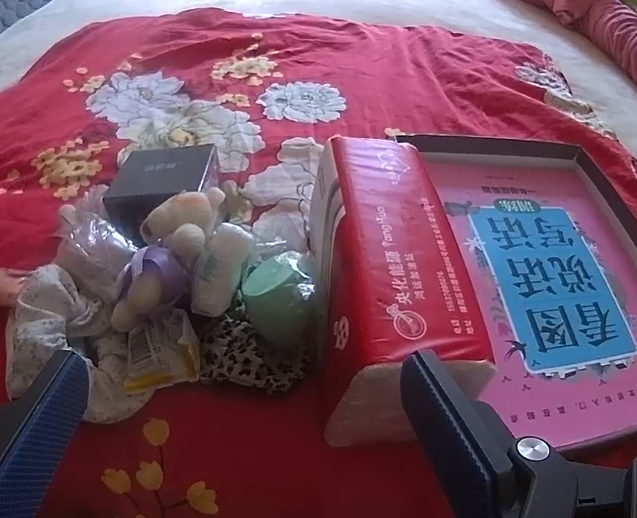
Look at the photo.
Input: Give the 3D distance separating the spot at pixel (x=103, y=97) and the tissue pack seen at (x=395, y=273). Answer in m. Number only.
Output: 0.482
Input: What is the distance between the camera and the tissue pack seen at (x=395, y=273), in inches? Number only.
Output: 9.0
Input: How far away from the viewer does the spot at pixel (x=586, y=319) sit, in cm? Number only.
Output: 31.2
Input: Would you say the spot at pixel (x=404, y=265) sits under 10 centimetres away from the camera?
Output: No
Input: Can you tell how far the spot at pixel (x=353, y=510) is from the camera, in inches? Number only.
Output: 8.9
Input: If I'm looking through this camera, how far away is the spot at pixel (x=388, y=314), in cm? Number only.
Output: 20.9
